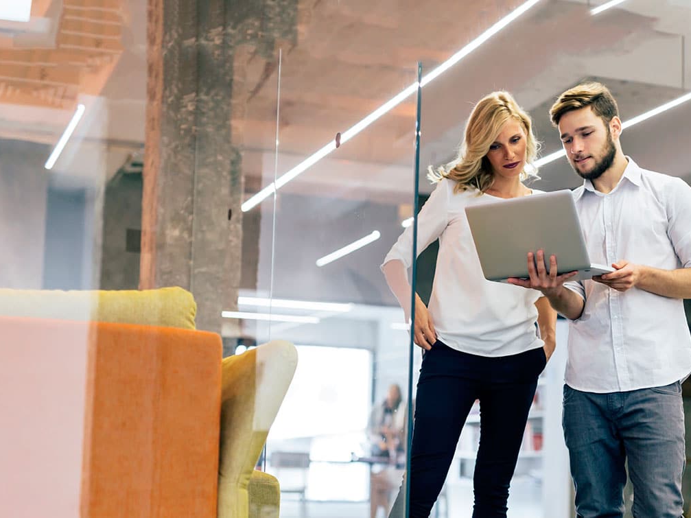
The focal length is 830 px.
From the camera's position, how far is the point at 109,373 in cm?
158

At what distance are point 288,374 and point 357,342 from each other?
506 mm

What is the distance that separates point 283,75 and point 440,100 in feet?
7.40

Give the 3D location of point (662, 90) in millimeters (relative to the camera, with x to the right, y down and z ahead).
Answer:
(1950, -1039, 5134)

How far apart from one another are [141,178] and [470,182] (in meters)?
1.32

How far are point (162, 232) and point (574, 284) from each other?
5.82ft

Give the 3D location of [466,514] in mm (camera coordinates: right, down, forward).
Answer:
(888, 1871, 6078)

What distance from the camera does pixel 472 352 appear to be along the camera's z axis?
2.01 meters

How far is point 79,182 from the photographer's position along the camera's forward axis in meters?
2.48

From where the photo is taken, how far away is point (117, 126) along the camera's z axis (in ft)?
9.61

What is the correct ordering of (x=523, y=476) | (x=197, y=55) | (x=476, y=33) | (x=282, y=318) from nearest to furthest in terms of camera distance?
(x=282, y=318), (x=197, y=55), (x=476, y=33), (x=523, y=476)

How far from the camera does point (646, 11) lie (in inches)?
181

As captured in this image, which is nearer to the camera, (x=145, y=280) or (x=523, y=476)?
(x=145, y=280)

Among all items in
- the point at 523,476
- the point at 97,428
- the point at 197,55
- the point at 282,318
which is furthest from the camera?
the point at 523,476

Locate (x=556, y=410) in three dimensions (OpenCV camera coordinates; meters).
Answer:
(1.42, 1.02, 5.61)

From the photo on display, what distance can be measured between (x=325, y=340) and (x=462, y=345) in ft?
1.21

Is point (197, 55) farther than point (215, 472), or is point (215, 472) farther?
point (197, 55)

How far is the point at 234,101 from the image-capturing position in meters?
3.37

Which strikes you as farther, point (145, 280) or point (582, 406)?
point (145, 280)

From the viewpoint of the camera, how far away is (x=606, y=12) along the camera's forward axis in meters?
4.68

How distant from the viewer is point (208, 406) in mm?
1550

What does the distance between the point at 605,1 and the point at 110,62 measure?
2805mm

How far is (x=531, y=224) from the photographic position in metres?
1.85
